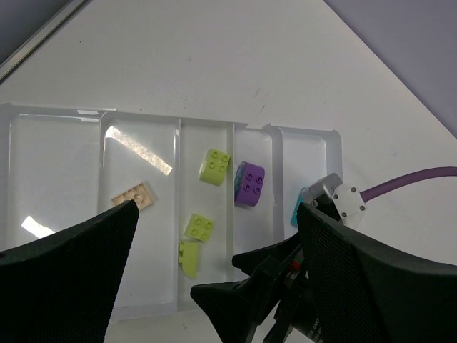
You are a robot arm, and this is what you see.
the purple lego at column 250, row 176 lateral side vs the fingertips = right
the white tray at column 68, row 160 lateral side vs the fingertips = left
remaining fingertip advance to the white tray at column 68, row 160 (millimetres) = 167
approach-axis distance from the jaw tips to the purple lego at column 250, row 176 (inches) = 6.9
